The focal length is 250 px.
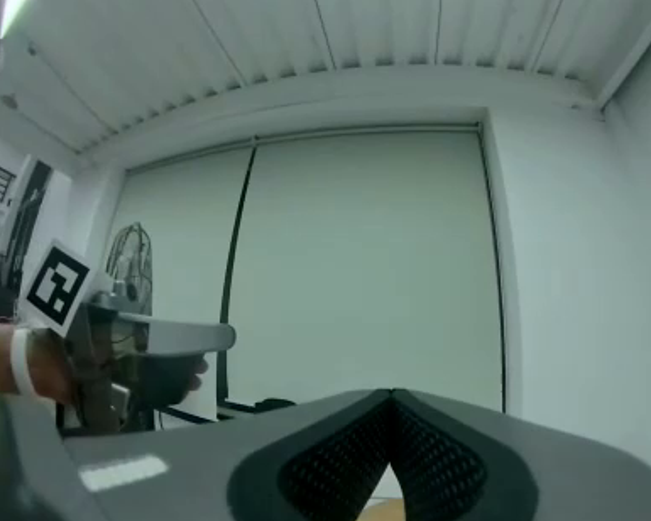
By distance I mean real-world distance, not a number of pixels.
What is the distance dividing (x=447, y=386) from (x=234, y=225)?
1685mm

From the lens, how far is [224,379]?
5.160ft

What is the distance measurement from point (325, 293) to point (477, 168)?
1229 millimetres

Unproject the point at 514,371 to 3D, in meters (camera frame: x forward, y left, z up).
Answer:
(0.944, -0.885, -0.550)

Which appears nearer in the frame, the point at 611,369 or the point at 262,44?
the point at 611,369

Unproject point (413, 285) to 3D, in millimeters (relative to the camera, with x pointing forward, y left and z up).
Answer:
(1324, -473, -135)

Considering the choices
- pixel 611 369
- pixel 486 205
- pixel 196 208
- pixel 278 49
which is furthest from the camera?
pixel 196 208

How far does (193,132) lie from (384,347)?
214.8 centimetres

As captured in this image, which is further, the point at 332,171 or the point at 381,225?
the point at 332,171

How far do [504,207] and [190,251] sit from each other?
6.928ft

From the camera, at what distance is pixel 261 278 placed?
5.369 feet

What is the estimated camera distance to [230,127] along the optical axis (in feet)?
6.122

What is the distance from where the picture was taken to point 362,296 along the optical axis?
1.399m

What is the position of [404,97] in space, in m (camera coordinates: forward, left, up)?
(1.391, -0.450, 1.035)

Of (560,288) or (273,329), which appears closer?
(560,288)

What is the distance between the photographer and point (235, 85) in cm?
178.1

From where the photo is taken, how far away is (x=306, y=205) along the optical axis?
1.661 meters

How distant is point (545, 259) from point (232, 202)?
2.020 metres

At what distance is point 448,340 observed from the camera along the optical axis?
119.0 cm

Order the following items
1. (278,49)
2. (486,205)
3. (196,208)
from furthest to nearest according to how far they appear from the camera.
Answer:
(196,208) > (278,49) > (486,205)

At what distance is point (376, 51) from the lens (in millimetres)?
1351

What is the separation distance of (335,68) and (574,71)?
1656 millimetres

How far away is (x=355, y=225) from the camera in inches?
59.71
